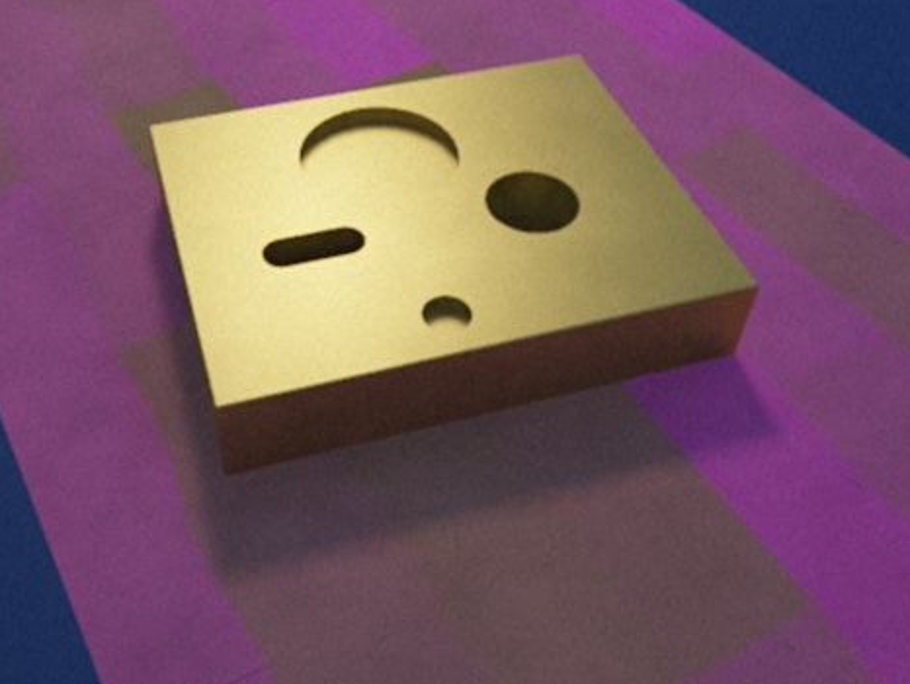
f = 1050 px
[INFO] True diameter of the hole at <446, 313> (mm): 14
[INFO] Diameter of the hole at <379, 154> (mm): 50
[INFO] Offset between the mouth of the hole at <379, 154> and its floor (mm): 6
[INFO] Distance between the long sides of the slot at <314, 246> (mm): 12
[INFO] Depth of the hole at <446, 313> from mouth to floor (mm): 5
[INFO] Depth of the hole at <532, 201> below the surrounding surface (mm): 18
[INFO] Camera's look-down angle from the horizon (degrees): 49
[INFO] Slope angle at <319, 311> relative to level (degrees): 0
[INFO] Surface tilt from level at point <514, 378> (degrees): 90
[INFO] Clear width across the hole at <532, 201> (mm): 28
